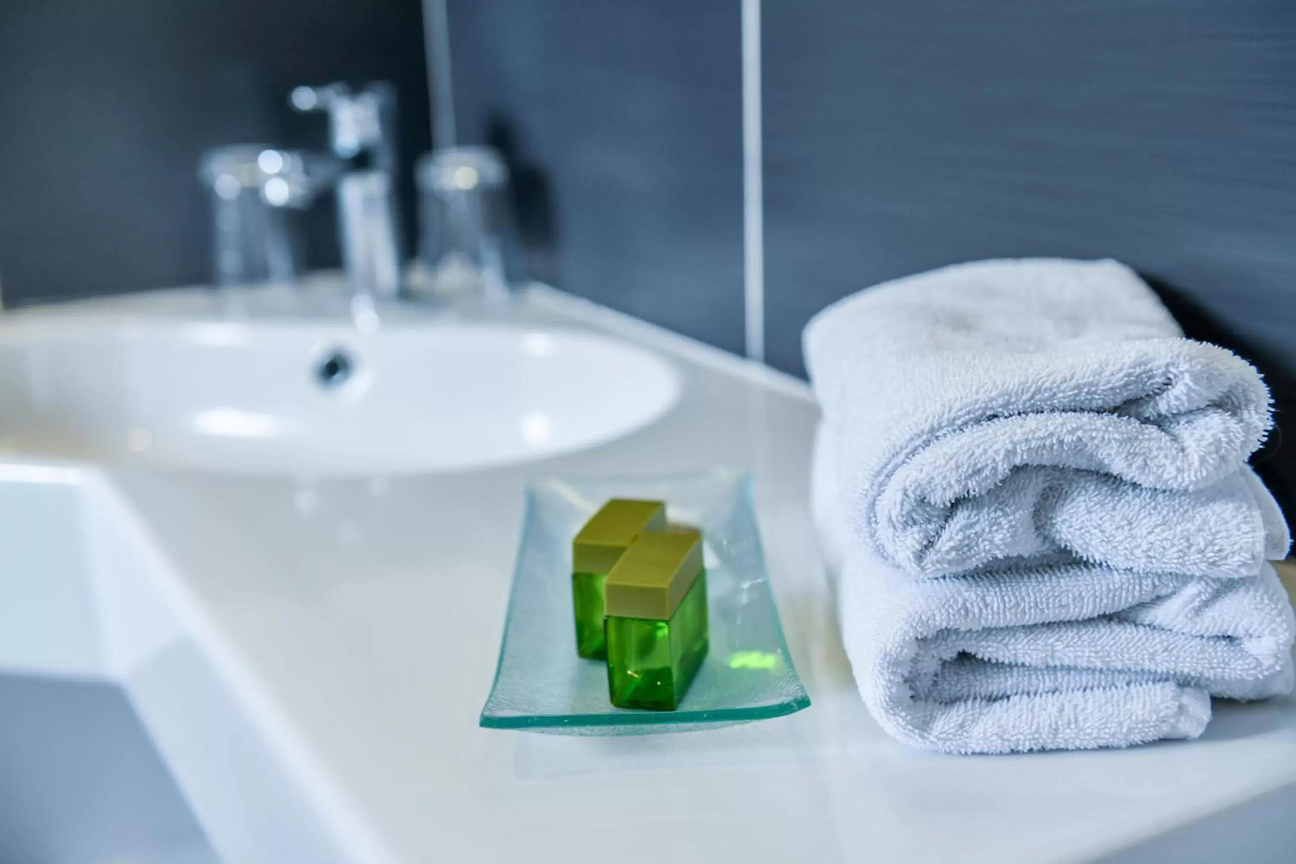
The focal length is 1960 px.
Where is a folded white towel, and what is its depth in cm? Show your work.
Location: (1038, 423)
Opposite edges: (809, 368), (1272, 500)
Size in the image = √((1272 − 809)² + (500 − 368)²) = 481 px
Real size ≈ 16.1 cm
Distance = focal length × real size ÷ size in the image = 1960 × 16.1 ÷ 481 = 65.6 cm
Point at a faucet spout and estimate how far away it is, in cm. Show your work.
Location: (363, 180)
Opposite edges: (345, 84), (384, 297)
Size in the image = √((384 − 345)² + (297 − 84)²) = 217 px
Real size ≈ 15.1 cm
Distance = focal length × real size ÷ size in the image = 1960 × 15.1 ÷ 217 = 136.4 cm
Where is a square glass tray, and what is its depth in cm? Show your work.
Location: (579, 681)
Opposite edges: (502, 643), (771, 593)
Size in the image = √((771 − 502)² + (643 − 593)²) = 274 px
Real size ≈ 10.5 cm
Distance = focal length × real size ÷ size in the image = 1960 × 10.5 ÷ 274 = 75.1 cm
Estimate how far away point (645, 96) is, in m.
1.208
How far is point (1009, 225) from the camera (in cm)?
91.8
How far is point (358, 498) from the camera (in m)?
0.937
